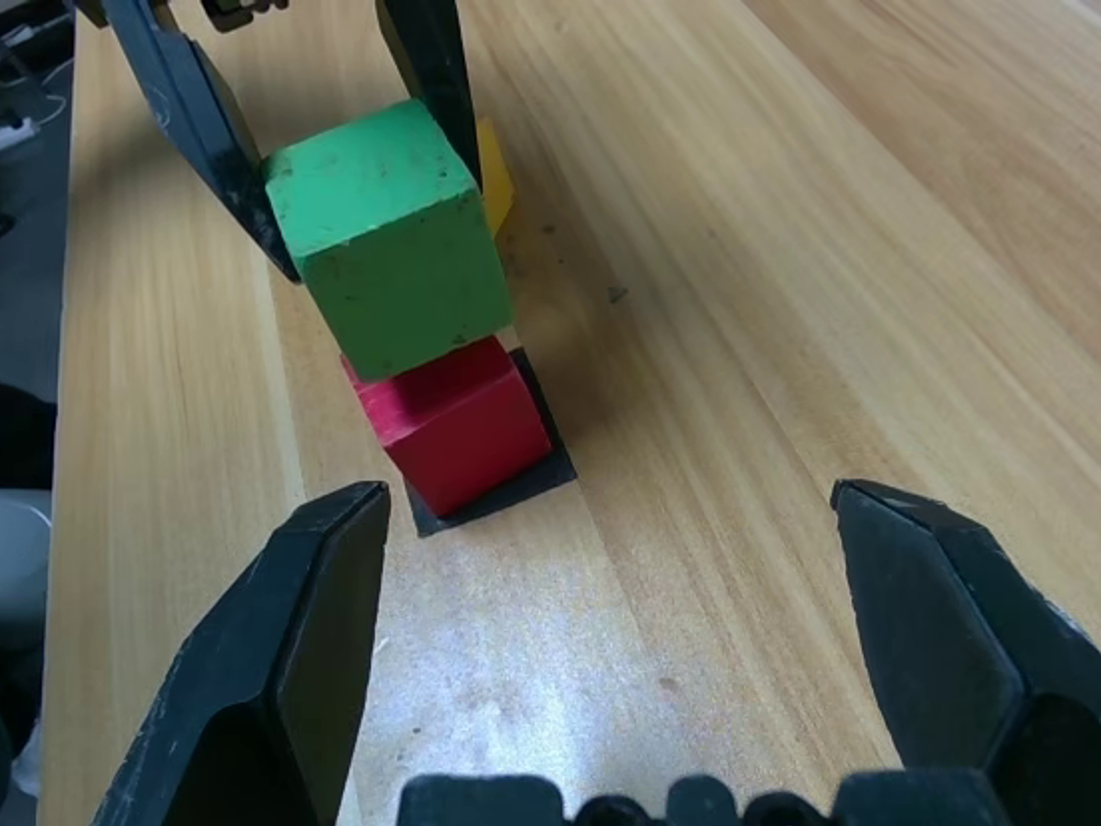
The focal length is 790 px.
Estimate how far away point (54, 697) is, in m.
0.233
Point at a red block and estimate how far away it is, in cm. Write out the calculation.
Location: (457, 423)
Edge pixels: (382, 442), (519, 373)
Size in the image = sqrt((519 - 382)^2 + (442 - 373)^2) = 153 px
True size ≈ 4.0 cm
Depth = focal length * true size / size in the image = 790 * 4.0 / 153 = 20.7 cm
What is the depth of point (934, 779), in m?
0.062
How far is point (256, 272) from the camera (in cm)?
31.2
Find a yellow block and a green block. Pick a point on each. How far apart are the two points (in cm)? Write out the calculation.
Yellow block: pixel (497, 188), depth ≈ 28.4 cm
Green block: pixel (377, 204), depth ≈ 16.4 cm
Offset in the image plane ≈ 5.2 cm
Depth offset = 28.4 - 16.4 = 12.0 cm
Straight-line distance = sqrt(offset in the image plane^2 + depth offset^2) = sqrt(5.2^2 + 12.0^2) = 13.1 cm
